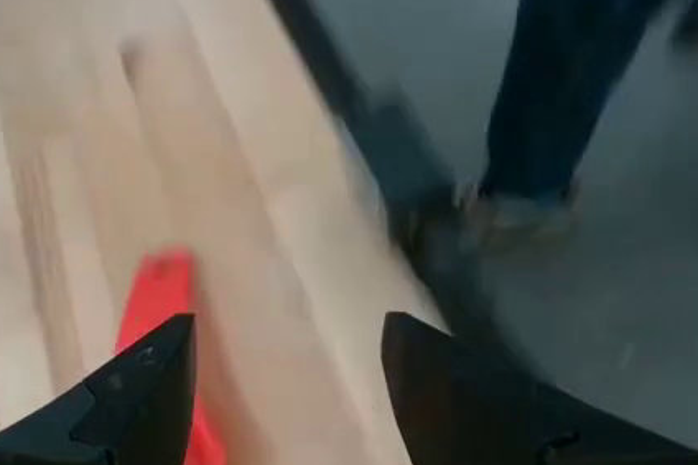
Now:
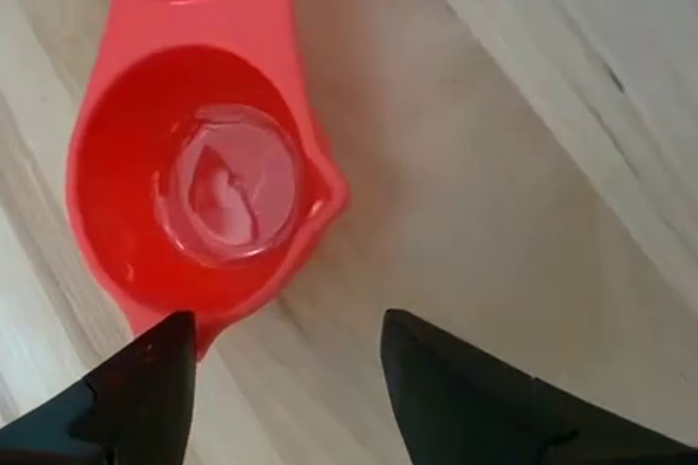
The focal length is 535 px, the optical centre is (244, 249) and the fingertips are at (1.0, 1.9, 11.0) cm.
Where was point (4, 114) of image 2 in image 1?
[65, 297]
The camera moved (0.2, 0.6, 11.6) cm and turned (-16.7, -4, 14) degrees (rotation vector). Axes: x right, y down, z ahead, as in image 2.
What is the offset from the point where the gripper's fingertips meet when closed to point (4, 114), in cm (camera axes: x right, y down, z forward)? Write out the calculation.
Match in image 1: (65, 297)
Lens distortion: small
Without the rotation = (65, 297) rotated by (16.7, 4, -14) degrees = (102, 179)
Parallax in x = 102 − 4 = 98 px
Pixels from centre = 102 − 244 = -142 px
Depth = (focal length × move right − pixels from centre × move ahead) / parallax = (535 × 0.2 − (-142) × 11.6) / 98 = (107 − (-1647.2)) / 98 = 1754.2 / 98 = 17.9 cm
Right of the camera = (x − centre x) × depth / focal length = (4 − 244) × 17.9 / 535 = -8.0 cm
Down from the camera = (y − centre y) × depth / focal length = (114 − 249) × 17.9 / 535 = -4.5 cm
From the fingertips = (right, down, depth) − fingertips = (-8.0, -4.5, 17.9) − (1.0, 1.9, 11.0) = (-9.0, -6.4, 6.9) cm
Would the fingertips close on that exact spot? no
